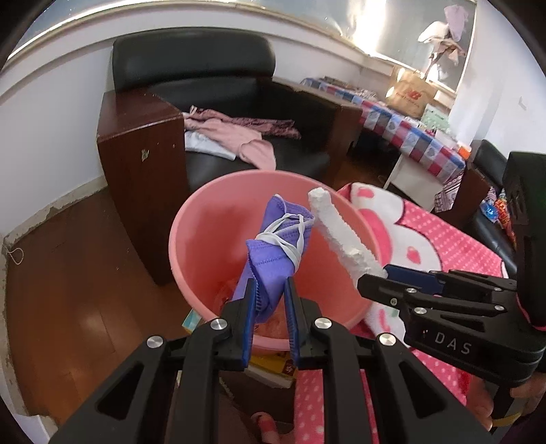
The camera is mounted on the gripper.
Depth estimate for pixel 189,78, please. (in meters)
approximately 0.655m
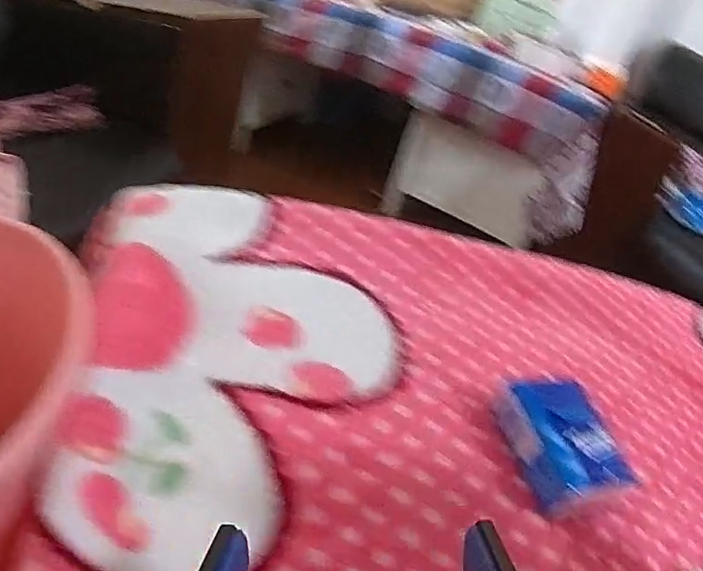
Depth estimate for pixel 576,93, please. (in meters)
approximately 1.178m
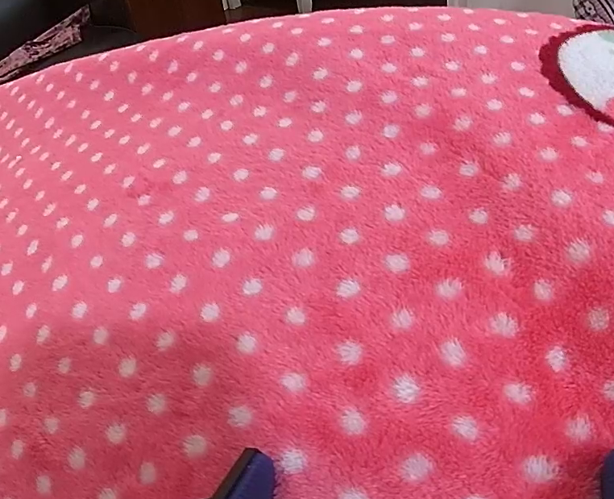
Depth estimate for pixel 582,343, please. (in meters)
approximately 0.116m
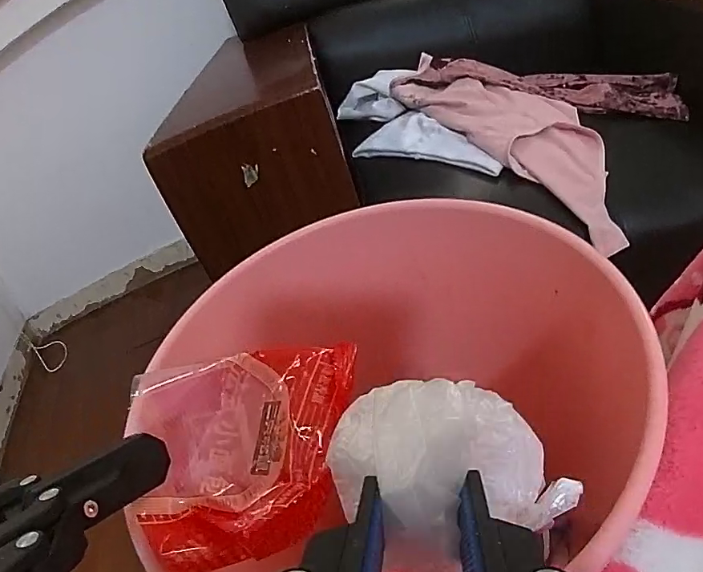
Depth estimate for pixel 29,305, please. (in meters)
approximately 1.402m
